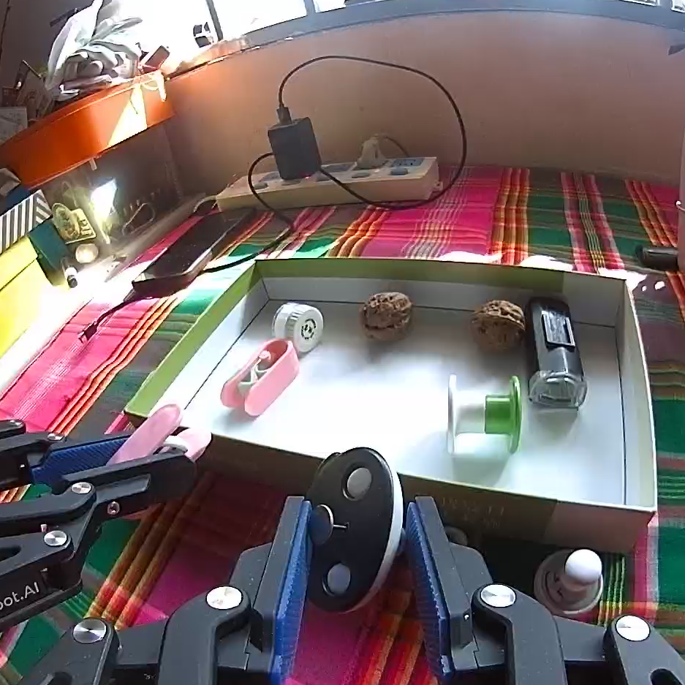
1. For the pink clip seen at column 274, row 365, is its width over 5.9 cm? Format: JSON
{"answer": false}
2. From where the camera stands, is the pink clip seen at column 274, row 365 or the box seen at column 583, row 474 closer? Format: JSON
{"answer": "box"}
3. Actual length of the pink clip seen at column 274, row 365, please. I need it in cm. Format: JSON
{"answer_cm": 4.7}
